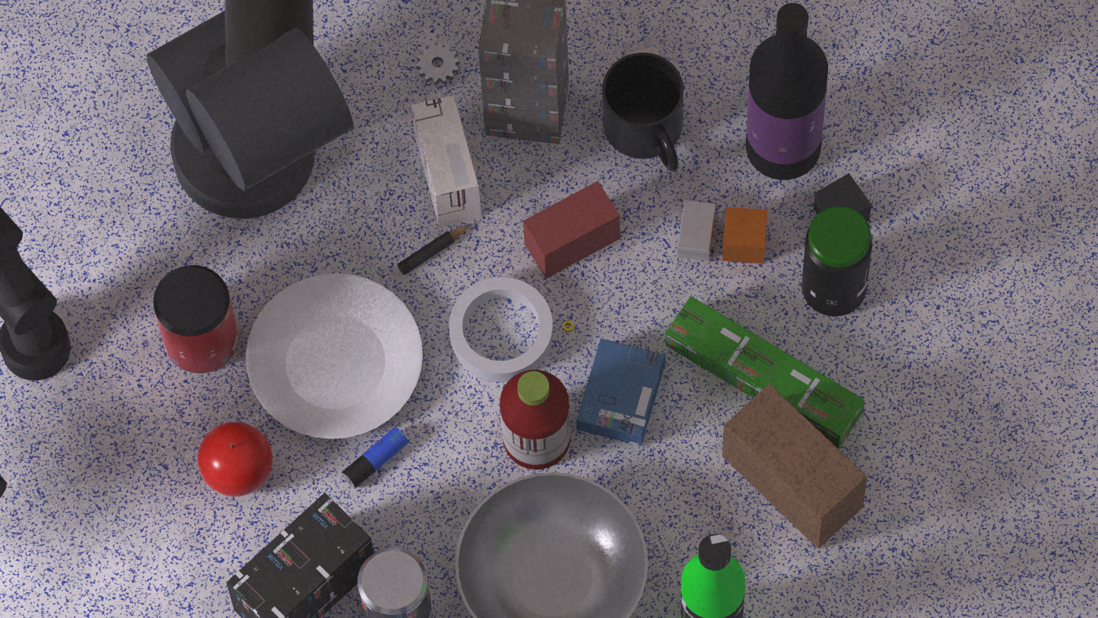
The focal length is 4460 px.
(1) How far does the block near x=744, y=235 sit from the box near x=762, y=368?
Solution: Roughly 0.14 meters.
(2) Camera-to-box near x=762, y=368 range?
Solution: Roughly 4.35 meters.
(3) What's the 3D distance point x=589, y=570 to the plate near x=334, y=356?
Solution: Roughly 0.34 meters.
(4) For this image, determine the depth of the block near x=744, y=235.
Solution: Roughly 4.40 meters.
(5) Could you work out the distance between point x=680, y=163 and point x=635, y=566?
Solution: Roughly 0.44 meters.
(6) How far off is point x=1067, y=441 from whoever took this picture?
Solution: Roughly 4.36 meters.
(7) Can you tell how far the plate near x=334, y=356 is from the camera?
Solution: Roughly 4.40 meters.
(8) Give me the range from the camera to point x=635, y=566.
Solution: Roughly 4.28 meters.
